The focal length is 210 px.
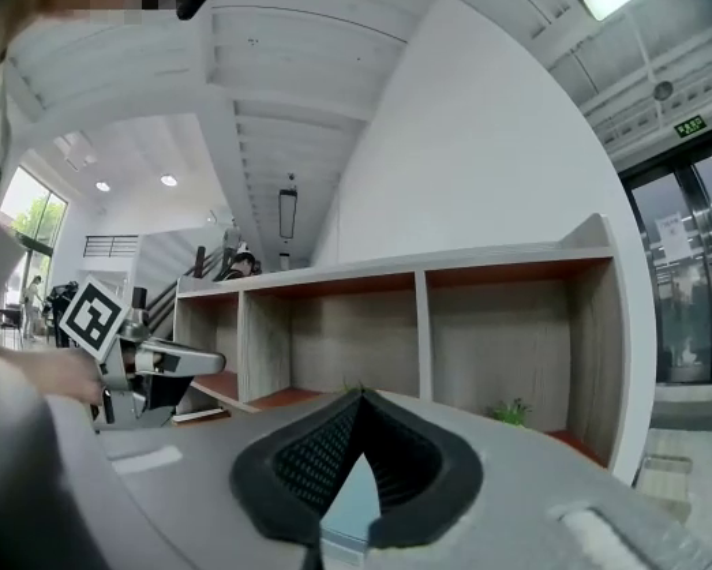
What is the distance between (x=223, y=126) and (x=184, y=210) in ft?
10.653

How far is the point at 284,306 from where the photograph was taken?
447mm

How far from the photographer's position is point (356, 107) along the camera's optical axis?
4.118 feet

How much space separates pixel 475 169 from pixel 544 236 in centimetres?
29.3

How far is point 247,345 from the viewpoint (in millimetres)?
342

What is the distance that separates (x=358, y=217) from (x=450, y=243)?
100.7 centimetres

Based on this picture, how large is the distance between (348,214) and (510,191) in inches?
58.73

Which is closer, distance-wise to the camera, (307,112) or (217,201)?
(307,112)

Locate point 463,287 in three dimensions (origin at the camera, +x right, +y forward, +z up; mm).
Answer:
(185, 330, -3)

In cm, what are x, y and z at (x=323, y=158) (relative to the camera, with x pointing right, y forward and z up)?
(-34.4, 198.5, 133.4)

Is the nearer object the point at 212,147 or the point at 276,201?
the point at 212,147

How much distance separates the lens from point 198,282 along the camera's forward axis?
50.8 centimetres

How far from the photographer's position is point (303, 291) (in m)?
0.362

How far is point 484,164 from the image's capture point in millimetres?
454

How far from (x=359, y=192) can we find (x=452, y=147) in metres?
1.017

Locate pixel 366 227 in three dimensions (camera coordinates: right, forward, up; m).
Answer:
(0.065, 1.306, 0.376)

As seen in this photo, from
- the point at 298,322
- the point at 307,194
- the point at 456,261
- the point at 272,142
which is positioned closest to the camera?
the point at 456,261

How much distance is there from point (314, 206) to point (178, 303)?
8.635 ft

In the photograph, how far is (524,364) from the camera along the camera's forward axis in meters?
0.267

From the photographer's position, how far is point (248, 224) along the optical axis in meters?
2.994

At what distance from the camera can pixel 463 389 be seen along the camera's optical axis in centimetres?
30.0

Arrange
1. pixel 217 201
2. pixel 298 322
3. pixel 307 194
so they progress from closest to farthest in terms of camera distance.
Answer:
pixel 298 322 < pixel 307 194 < pixel 217 201
